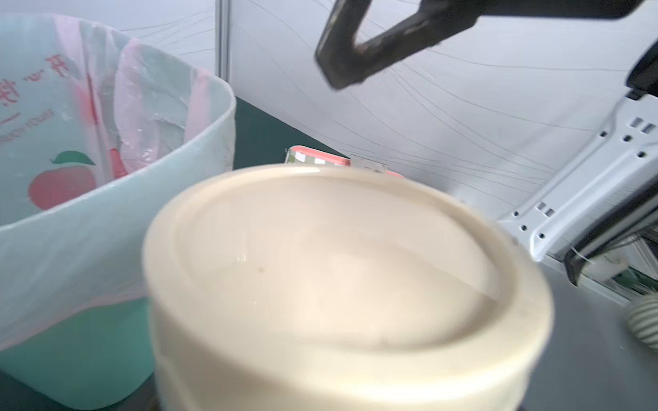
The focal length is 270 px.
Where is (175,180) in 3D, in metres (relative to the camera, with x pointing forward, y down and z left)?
(0.150, -0.014, 0.089)

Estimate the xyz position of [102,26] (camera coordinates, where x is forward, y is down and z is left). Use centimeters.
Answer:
(22.9, -15.1, 20.4)

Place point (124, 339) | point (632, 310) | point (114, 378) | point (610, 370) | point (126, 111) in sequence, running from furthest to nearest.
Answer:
point (632, 310) > point (610, 370) > point (126, 111) > point (114, 378) > point (124, 339)

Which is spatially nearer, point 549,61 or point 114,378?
point 114,378

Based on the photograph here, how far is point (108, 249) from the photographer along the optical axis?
0.427 ft

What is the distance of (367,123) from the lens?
0.700 metres

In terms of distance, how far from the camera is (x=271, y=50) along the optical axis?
2.389 ft

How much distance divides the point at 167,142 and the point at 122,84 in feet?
0.193

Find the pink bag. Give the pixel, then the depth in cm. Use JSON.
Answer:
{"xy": [42, 98], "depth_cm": 22.8}

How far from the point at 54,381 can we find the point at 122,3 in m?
0.630

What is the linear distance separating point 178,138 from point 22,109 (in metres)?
0.125

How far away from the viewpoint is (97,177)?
0.893ft

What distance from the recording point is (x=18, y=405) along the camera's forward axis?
0.759 ft

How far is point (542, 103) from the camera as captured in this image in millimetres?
532

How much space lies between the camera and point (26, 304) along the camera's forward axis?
11.3 cm

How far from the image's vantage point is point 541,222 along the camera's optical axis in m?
0.346

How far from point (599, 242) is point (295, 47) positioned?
791 mm

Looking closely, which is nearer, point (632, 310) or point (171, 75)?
point (171, 75)
